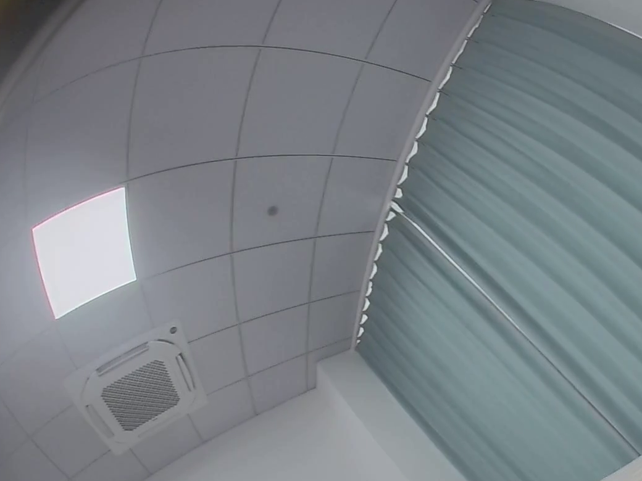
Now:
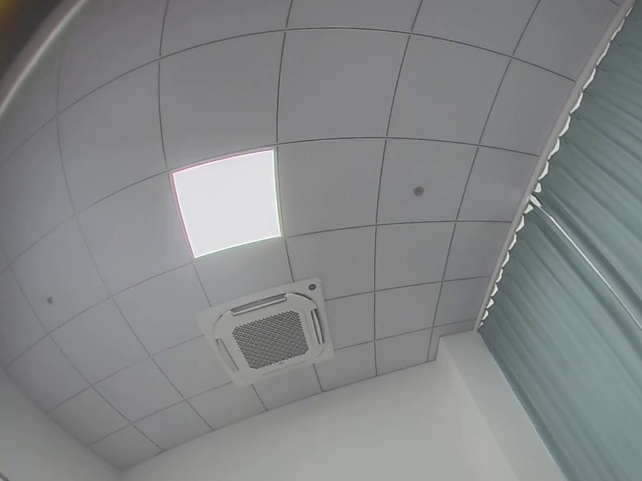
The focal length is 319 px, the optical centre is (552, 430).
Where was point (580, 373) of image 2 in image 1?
[463, 377]
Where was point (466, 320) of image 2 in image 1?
[341, 340]
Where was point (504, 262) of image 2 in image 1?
[371, 274]
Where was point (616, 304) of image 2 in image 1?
[487, 302]
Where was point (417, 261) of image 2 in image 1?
[280, 285]
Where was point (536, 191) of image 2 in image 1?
[396, 197]
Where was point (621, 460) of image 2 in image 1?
[520, 457]
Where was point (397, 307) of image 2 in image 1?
[266, 337]
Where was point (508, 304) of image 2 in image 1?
[381, 317]
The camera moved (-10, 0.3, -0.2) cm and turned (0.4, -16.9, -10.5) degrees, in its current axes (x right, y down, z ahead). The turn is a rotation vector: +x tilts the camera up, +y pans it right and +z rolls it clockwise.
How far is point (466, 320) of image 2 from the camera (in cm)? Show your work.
Same point in image 1: (341, 340)
Lens distortion: too large to triangulate
Depth ~ 326.0 cm
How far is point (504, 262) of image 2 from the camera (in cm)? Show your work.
Same point in image 1: (371, 274)
Lens distortion: too large to triangulate
Depth ~ 273.7 cm
